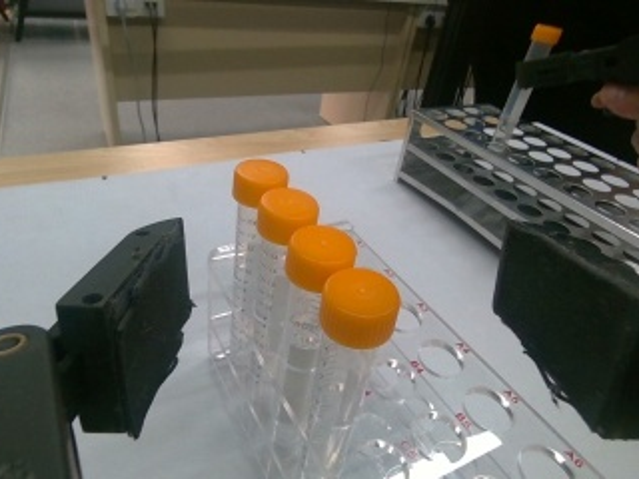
How far is the surface at (368, 214) from me, looking through this camera? 15.0 inches
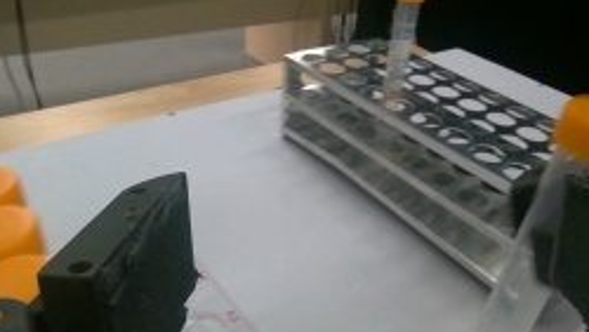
How far is the surface at (415, 302) from me, looking through this camera? 11.2 inches
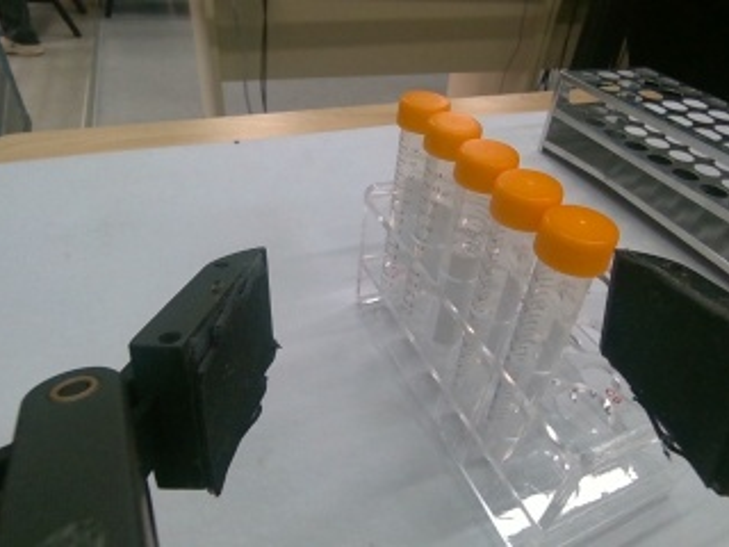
How far is the surface at (187, 361) from me, looking through this camera? 2.6 inches
